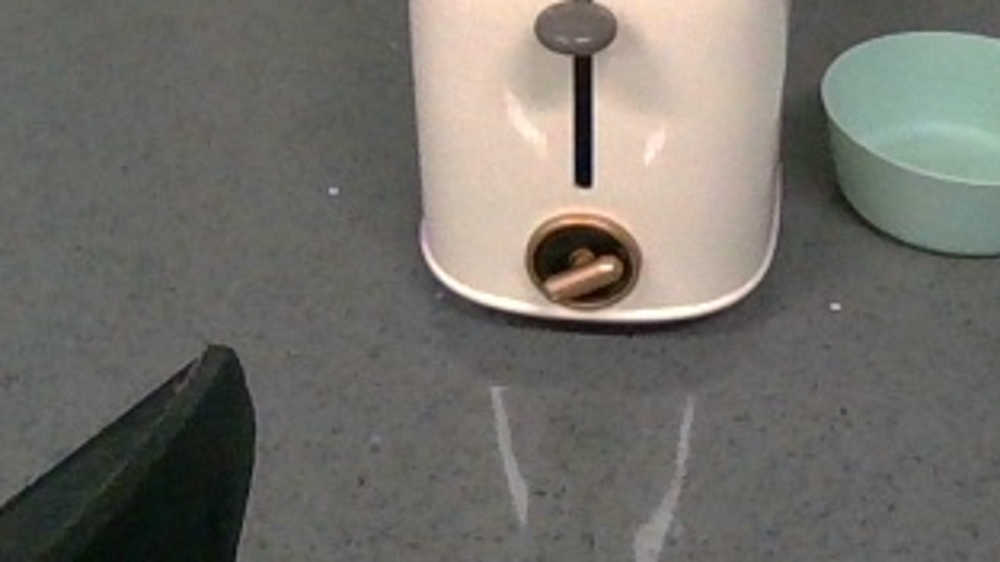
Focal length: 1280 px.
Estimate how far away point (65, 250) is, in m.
0.51
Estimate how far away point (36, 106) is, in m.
0.60
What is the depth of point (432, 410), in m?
0.43
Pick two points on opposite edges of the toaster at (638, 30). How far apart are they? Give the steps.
Actual size ≈ 12.2 cm
Endpoints: (413, 30), (787, 30)
Size in the image = 787 - 413 = 374 px
